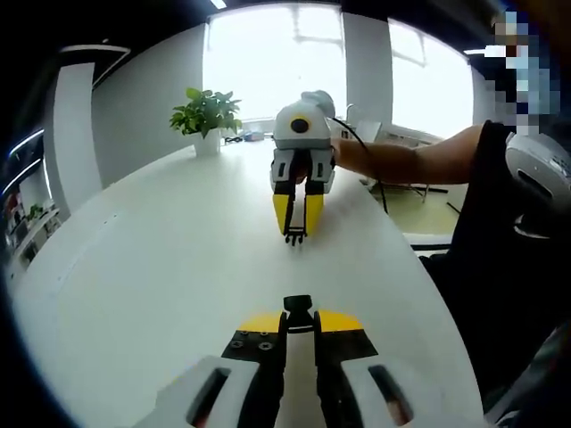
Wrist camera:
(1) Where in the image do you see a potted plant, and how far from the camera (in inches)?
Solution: (206, 111), 26.7 inches
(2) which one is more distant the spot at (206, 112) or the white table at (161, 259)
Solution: The spot at (206, 112)
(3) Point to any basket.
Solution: I don't see the basket anywhere in the frame.
